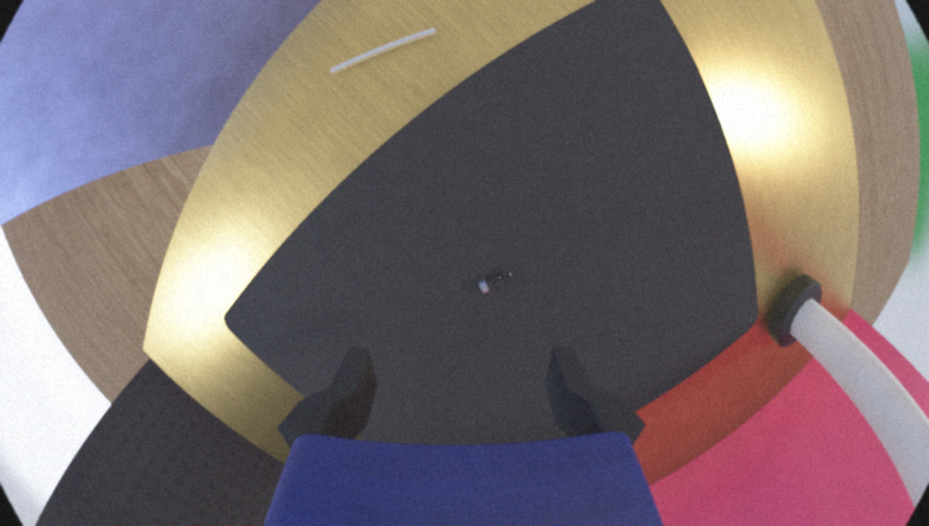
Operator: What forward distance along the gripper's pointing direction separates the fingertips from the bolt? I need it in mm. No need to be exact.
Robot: 74
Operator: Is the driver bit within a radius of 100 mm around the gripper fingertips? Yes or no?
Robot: No.
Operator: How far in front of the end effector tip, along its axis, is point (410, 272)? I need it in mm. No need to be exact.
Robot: 80
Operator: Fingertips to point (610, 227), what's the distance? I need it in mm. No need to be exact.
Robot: 132
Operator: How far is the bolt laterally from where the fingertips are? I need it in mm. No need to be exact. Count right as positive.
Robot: 21
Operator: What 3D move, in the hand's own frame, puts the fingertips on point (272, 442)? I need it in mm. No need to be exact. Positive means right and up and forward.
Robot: (-238, -234, 84)
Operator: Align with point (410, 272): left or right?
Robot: left
